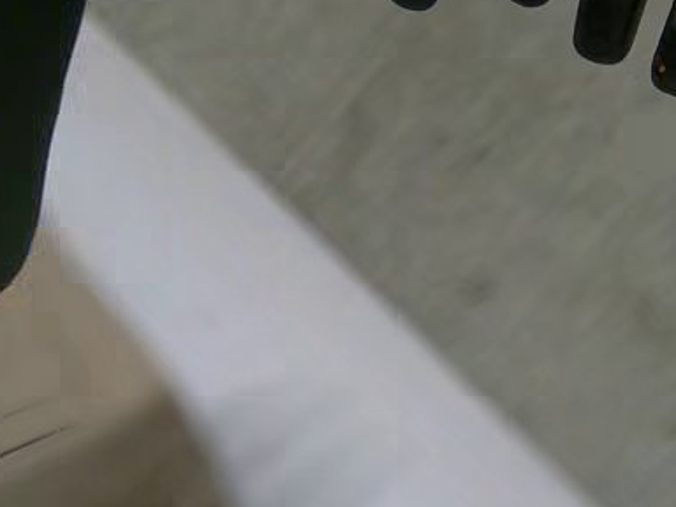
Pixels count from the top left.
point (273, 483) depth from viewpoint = 36 centimeters.
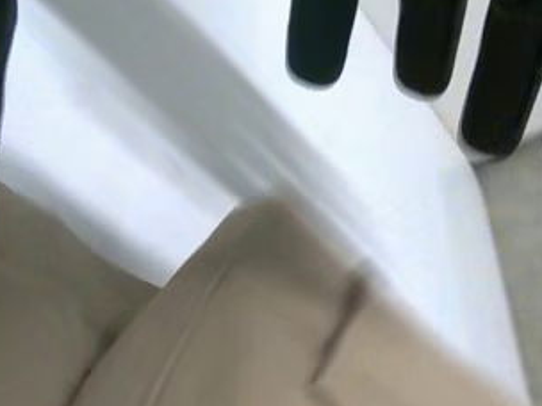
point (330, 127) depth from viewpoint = 52 centimeters.
